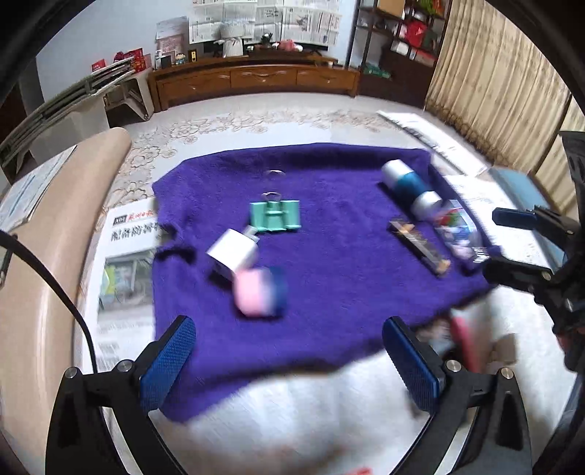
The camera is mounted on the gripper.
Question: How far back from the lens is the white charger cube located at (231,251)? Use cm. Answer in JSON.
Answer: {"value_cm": 15.9}

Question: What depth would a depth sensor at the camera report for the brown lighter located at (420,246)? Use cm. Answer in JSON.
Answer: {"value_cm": 19.8}

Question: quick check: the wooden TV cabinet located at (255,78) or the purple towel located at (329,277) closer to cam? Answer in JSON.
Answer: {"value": "purple towel"}

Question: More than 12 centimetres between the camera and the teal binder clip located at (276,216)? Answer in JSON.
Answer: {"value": true}

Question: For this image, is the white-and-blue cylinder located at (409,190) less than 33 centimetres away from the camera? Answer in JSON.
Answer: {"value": true}

